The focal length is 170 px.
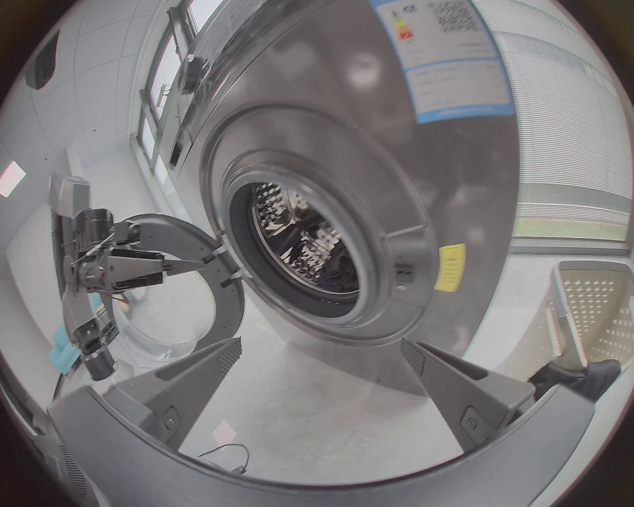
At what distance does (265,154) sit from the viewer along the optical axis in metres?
0.176

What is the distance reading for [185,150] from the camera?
0.243 metres

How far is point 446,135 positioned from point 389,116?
4.0 cm

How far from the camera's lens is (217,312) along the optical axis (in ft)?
1.340

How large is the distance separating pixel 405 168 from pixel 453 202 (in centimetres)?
4.4

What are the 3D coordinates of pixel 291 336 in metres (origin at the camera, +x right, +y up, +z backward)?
(-0.090, -0.286, -0.542)

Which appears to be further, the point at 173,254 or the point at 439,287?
the point at 173,254

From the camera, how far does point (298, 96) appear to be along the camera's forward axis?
0.112 m

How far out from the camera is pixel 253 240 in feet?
1.309

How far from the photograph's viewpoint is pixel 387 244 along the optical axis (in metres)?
0.164

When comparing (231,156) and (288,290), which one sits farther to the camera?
(288,290)

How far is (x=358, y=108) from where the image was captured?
0.324 ft

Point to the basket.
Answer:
[587, 310]

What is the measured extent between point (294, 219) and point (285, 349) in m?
0.538

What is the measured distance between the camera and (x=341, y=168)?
14.2cm

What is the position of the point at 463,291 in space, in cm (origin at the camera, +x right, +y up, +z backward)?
(14.1, -3.8, -13.4)

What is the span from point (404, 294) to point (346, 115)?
0.188 meters
